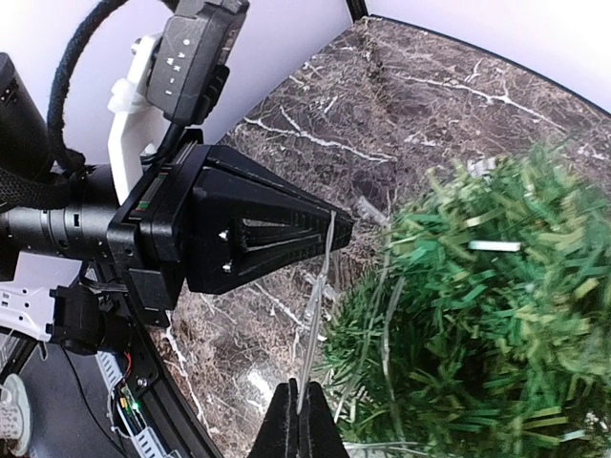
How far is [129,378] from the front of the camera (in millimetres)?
412

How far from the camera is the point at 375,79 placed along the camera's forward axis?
488 millimetres

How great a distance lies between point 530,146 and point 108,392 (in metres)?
0.722

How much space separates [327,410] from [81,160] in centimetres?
16.3

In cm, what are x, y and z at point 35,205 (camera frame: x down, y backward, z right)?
(-1.2, -12.5, -12.8)

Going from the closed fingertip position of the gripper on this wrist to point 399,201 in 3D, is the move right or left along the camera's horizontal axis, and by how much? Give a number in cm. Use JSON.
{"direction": "right", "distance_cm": 12.5}

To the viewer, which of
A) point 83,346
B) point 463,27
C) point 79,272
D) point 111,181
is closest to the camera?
point 111,181

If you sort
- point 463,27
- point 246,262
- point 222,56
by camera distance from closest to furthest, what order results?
1. point 222,56
2. point 246,262
3. point 463,27

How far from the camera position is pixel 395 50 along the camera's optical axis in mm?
503

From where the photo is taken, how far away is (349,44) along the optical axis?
0.551m

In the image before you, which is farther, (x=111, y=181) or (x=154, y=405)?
(x=154, y=405)

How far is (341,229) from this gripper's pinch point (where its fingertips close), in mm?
89

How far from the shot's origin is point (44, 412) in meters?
0.460

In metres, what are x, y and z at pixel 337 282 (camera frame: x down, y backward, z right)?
(0.062, -0.376, 0.047)

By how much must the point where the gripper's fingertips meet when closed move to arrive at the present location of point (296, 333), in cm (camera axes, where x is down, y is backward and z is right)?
(6.8, -27.3, -0.1)

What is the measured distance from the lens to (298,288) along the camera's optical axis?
0.390 meters

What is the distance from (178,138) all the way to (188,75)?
0.131ft

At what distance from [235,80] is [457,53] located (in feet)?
1.320

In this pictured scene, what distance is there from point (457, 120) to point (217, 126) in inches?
16.85

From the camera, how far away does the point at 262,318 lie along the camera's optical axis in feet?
1.280

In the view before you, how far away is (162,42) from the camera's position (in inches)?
3.71

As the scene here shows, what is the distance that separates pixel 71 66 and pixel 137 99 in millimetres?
30

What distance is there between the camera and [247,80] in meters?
0.577

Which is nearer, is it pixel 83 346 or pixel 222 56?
pixel 222 56

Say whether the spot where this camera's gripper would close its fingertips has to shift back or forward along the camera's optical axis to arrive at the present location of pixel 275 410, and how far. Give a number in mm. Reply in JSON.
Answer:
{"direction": "back", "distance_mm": 20}

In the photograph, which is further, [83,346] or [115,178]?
[83,346]

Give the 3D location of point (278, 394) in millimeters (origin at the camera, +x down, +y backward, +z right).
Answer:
(45, -82, -5)
